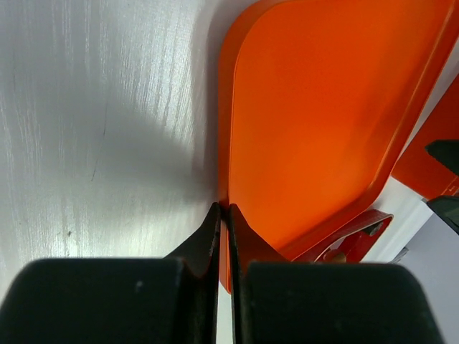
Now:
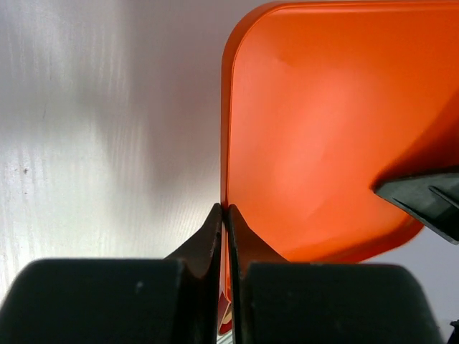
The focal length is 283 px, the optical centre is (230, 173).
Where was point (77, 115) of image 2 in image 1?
[132, 172]
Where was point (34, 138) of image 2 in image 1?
[80, 202]
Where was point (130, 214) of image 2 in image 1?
hidden
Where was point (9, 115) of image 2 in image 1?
[54, 180]
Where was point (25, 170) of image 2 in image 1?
[69, 235]
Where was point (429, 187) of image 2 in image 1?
out of view
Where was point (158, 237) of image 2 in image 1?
hidden
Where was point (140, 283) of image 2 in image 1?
on the gripper
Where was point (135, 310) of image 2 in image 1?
on the gripper
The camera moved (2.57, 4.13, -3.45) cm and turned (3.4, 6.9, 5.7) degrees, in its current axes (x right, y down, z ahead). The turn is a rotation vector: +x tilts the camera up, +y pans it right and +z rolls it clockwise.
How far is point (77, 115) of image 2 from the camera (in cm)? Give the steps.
Same point in image 1: (132, 172)
Lens distortion: small
Without the rotation = (132, 172) rotated by (-3.4, -6.9, -5.7) degrees = (93, 201)
Shift in y = 201 - 115 = 86 px
Pixels from centre = 201 - 173 = 28 px
Depth = (focal length * move down - pixels from centre * move ahead) / shift = (283 * 4.13 - 28 * (-3.45)) / 86 = (1168.79 - (-96.6)) / 86 = 1265.39 / 86 = 14.7 cm
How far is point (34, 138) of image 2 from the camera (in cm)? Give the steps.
Same point in image 1: (80, 202)
Lens distortion: small
Without the rotation = (80, 202) rotated by (-3.4, -6.9, -5.7) degrees = (36, 240)
Shift in y = 240 - 138 = 102 px
Pixels from centre = 240 - 173 = 67 px
Depth = (focal length * move down - pixels from centre * move ahead) / shift = (283 * 4.13 - 67 * (-3.45)) / 102 = (1168.79 - (-231.15)) / 102 = 1399.94 / 102 = 13.7 cm
